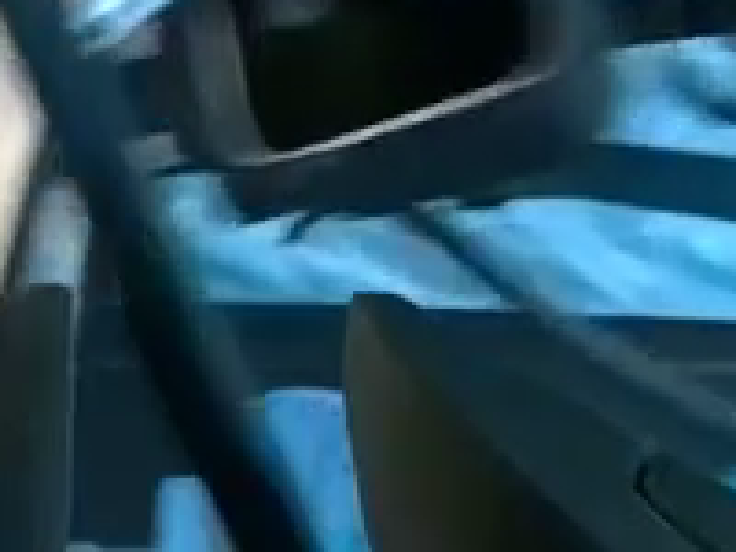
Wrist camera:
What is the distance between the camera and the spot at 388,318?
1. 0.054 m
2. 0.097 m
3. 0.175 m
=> 2.
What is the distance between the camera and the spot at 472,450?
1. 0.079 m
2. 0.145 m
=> 1.
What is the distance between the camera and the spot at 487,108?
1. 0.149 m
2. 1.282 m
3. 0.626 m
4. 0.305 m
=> 1.
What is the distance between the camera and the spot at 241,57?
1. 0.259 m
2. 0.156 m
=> 2.
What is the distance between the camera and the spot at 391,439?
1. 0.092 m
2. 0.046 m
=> 1.
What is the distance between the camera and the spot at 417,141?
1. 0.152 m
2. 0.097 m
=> 1.
